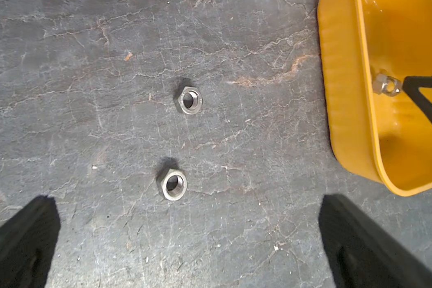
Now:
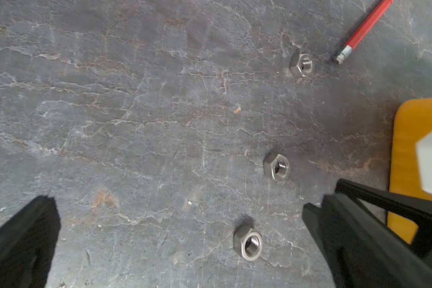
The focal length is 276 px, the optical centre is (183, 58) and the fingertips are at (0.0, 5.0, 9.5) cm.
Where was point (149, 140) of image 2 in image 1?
[24, 121]
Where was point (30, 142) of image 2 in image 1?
out of view
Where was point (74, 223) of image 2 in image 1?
out of view
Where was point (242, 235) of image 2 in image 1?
[162, 178]
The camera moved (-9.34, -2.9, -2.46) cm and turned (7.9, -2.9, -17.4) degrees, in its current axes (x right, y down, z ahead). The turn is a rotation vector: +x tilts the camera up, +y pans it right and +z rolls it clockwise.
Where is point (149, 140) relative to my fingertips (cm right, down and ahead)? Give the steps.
Match in image 1: (24, 121)
Lens distortion: small
Without the rotation = (24, 121) rotated by (-7.9, 2.9, 17.4) degrees = (21, 110)
Shift in x = 21 - 149 = -128 px
Pixels from centre = 21 - 183 = -162 px
Depth = (focal length * move right - pixels from centre * move ahead) / shift = (276 * (-9.34) - (-162) * (-2.46)) / (-128) = (-2577.84 - 398.52) / (-128) = -2976.36 / (-128) = 23.3 cm
Right of the camera ≈ -2.8 cm
Down from the camera ≈ 6.5 cm
Offset = (right, down, depth) - fingertips = (-2.8, 6.5, 23.3) - (0.0, 5.0, 9.5) = (-2.8, 1.5, 13.8) cm
Between the fingers? no
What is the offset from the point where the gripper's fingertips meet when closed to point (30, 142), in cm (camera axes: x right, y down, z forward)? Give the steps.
Match in image 1: out of view, so can't triangulate
Depth by eye ≈ 19.6 cm
Right of the camera ≈ -10.9 cm
Down from the camera ≈ 5.6 cm
Offset = (right, down, depth) - fingertips = (-10.9, 5.6, 19.6) - (0.0, 5.0, 9.5) = (-10.9, 0.6, 10.1) cm
Between the fingers? no
